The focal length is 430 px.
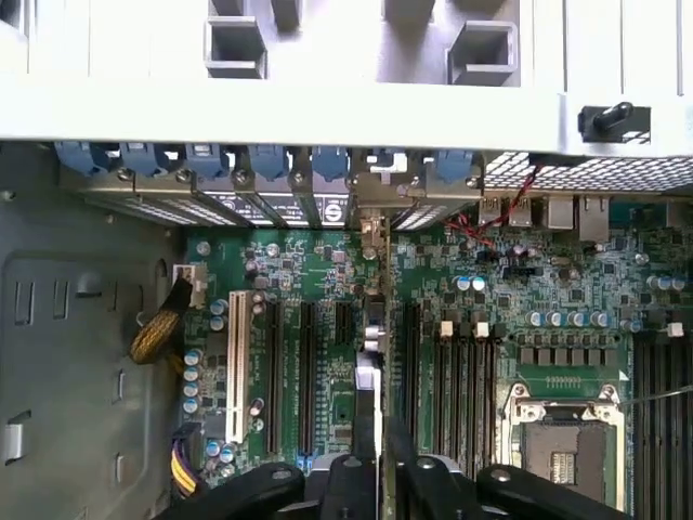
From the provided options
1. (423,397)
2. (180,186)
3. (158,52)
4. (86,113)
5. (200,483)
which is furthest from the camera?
(158,52)

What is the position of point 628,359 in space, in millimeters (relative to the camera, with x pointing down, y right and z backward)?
(58, 176, -262)

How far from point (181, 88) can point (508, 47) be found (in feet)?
0.70

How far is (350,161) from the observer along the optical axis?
0.15 metres

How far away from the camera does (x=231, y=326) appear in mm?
245

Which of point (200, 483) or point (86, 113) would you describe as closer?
point (86, 113)

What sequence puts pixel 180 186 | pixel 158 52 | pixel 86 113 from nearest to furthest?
pixel 86 113
pixel 180 186
pixel 158 52

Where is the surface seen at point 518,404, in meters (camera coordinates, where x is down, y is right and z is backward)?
(0.084, 0.104, -0.255)

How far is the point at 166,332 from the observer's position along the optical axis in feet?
0.62

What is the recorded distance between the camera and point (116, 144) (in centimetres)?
14.2

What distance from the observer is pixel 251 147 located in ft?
0.44

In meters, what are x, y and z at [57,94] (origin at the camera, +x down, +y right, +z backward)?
(-0.043, -0.072, -0.106)

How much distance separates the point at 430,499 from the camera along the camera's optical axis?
0.08 metres

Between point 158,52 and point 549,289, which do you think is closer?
point 549,289

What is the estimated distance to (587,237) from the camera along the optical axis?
235mm

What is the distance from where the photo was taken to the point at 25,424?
0.14m

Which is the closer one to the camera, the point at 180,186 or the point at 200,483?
the point at 180,186

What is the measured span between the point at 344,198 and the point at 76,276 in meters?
0.11

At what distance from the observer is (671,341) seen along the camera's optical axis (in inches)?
10.21

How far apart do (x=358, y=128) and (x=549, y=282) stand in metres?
0.20

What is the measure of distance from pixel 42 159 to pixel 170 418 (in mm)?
166

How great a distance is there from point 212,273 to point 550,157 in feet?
0.65

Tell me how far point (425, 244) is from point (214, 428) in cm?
16.7
